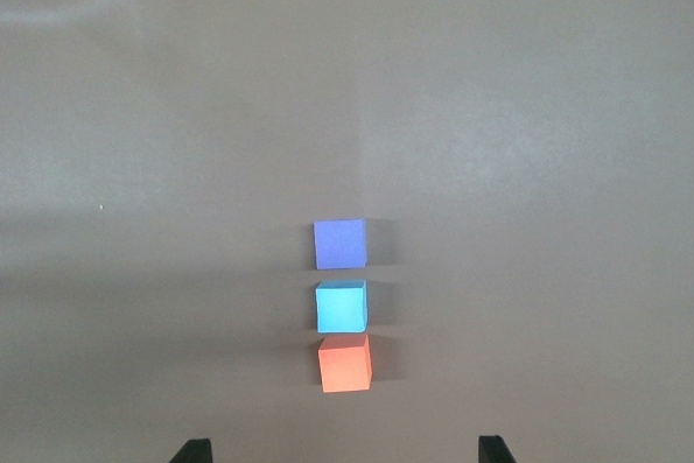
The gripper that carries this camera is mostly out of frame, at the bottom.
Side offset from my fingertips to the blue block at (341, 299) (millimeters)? My estimate is 31 mm to the left.
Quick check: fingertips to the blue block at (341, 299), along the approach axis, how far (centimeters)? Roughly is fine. Something like 42 cm.
